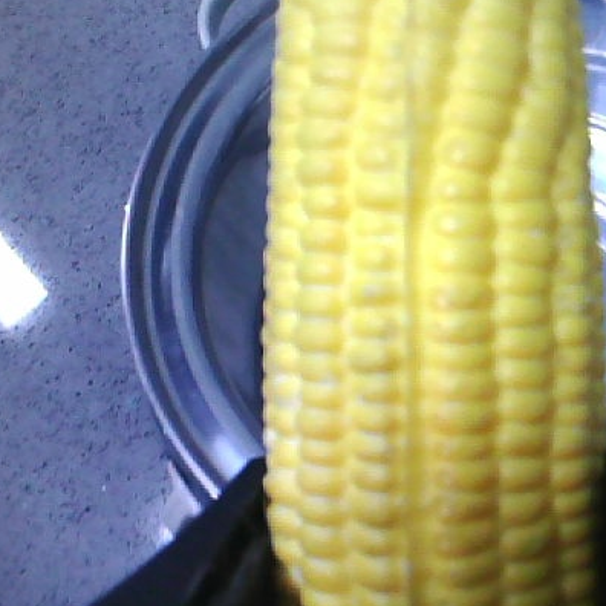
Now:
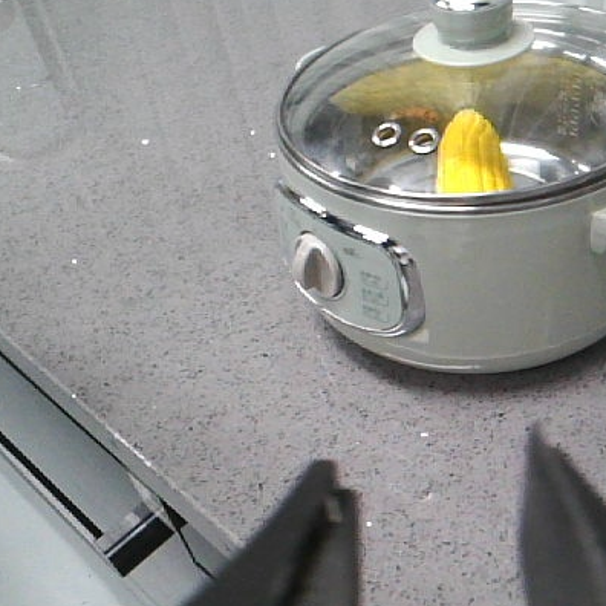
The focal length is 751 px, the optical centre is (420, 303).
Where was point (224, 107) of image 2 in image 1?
out of view
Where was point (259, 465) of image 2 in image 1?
out of view
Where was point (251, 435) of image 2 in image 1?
out of view
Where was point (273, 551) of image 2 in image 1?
on the gripper
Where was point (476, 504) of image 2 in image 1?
out of view
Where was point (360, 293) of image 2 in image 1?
hidden
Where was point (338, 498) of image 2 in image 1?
on the gripper
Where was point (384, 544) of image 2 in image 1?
out of view
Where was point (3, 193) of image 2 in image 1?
out of view
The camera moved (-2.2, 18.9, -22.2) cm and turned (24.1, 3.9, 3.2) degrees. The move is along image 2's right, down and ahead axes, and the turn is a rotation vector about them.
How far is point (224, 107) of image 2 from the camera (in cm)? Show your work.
Same point in image 1: out of view, so can't triangulate
Depth ≈ 76.2 cm
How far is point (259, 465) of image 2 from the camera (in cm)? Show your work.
Same point in image 1: out of view, so can't triangulate
Depth ≈ 42.9 cm
